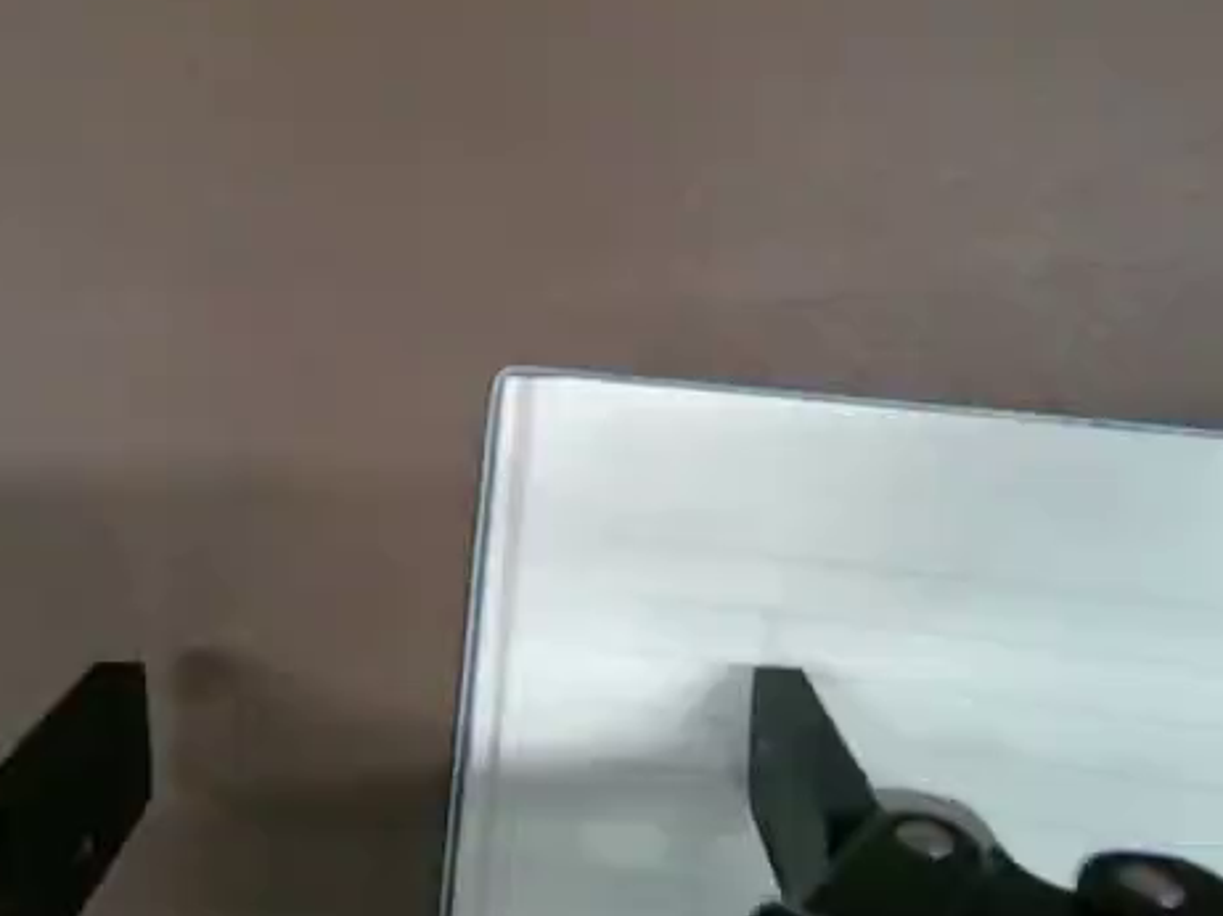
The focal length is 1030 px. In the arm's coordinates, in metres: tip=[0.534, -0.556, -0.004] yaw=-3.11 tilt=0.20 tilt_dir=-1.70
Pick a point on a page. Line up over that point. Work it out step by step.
Page: pixel (930, 546)
Where the gripper would land: (455, 681)
Offset right in the picture ≈ 0.069 m
Offset up in the picture ≈ 0.021 m
Picture right, in the arm's axes = (cos(yaw), sin(yaw)) = (cos(-3.11), sin(-3.11)) = (-1.000, -0.032)
Picture up, in the arm's axes = (-sin(yaw), cos(yaw)) = (0.032, -1.000)
Move = offset right · picture right + offset up · picture up = 0.069 · (-1.000, -0.032) + 0.021 · (0.032, -1.000) = (-0.068, -0.023) m
Target = tip + move = (0.534, -0.556) + (-0.068, -0.023) = (0.466, -0.579) m
Distance to move = √((-0.068)² + (-0.023)²) = 0.072 m
Lined up before the move (within 0.02 m)? 0.072 ≥ 0.02, so no
